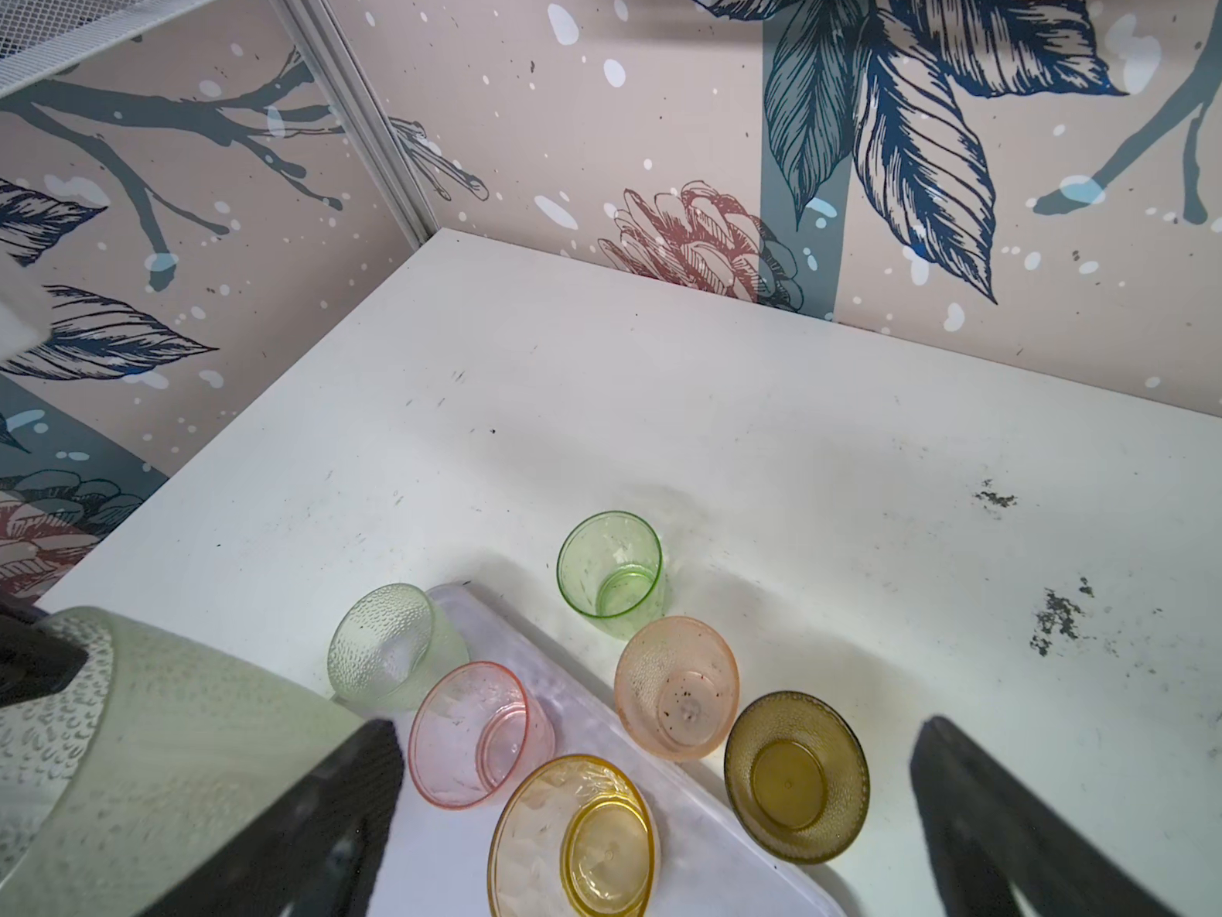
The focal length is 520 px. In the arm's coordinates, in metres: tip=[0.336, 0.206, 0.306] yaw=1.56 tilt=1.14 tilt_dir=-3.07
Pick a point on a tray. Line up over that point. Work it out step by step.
Tray: pixel (718, 876)
Where the gripper would land: (731, 840)
Gap right in the picture ≈ -0.010 m
Gap up in the picture ≈ -0.016 m
Picture right, in the arm's axes = (cos(yaw), sin(yaw)) = (cos(1.56), sin(1.56)) = (0.011, 1.000)
Picture up, in the arm's axes = (-sin(yaw), cos(yaw)) = (-1.000, 0.011)
Move = gap right × picture right + gap up × picture up = -0.010 × (0.011, 1.000) + (-0.016) × (-1.000, 0.011) = (0.016, -0.010) m
Target = tip + move = (0.336, 0.206) + (0.016, -0.010) = (0.352, 0.196) m
Length of the move = √(0.016² + (-0.010)²) = 0.019 m
Already lined up (within 0.02 m)? 0.019 < 0.02, so yes
